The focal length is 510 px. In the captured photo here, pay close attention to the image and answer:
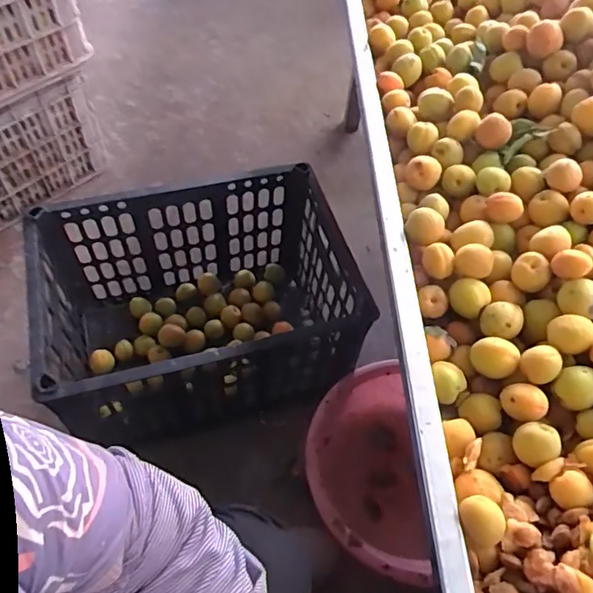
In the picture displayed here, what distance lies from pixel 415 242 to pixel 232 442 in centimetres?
49.3

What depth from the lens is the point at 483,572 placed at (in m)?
0.43

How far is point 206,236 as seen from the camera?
3.156 feet

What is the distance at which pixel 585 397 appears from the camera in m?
0.49

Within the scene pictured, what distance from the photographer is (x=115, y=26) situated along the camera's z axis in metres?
1.53

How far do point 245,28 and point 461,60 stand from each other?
1197 millimetres

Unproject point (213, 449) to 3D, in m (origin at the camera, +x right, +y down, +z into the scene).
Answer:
(-0.143, 0.264, 0.885)

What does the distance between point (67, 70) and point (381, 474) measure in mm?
972

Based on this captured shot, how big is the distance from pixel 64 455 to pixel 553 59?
29.77 inches

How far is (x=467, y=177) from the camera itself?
65.1 cm

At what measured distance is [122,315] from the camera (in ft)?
3.34

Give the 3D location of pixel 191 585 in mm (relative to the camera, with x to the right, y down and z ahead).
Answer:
(-69, 191, 339)

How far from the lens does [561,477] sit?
45.5 centimetres

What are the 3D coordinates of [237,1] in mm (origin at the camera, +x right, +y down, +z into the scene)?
(-202, -1006, 1748)

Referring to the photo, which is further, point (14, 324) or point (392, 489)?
point (14, 324)

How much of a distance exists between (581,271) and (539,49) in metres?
0.36

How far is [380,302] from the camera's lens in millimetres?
1106

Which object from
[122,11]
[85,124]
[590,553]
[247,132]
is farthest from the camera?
[122,11]

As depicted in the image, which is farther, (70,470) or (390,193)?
(390,193)

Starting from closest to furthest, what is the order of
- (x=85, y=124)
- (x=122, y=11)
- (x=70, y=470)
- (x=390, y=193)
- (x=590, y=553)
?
(x=70, y=470), (x=590, y=553), (x=390, y=193), (x=85, y=124), (x=122, y=11)

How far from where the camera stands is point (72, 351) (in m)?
0.85

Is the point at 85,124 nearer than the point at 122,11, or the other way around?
the point at 85,124

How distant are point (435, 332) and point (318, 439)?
35.1cm
